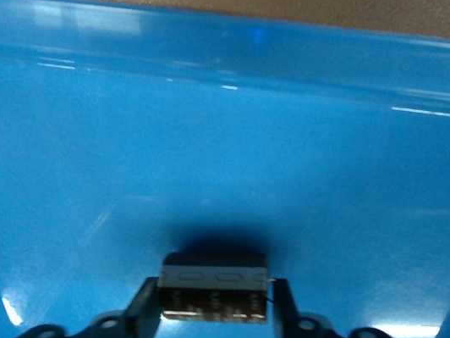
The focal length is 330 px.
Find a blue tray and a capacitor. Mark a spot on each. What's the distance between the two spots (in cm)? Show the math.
Blue tray: at (133, 132), depth ≈ 13.4 cm
Capacitor: at (204, 288), depth ≈ 13.9 cm
Offset across the image ≈ 7.1 cm
Depth offset = 13.9 − 13.4 = 0.5 cm
Distance = √(offset across the image² + depth offset²) = √(7.1² + 0.5²) = 7.1 cm
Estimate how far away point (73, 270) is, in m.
0.176
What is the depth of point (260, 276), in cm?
14.1
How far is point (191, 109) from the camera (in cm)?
12.6
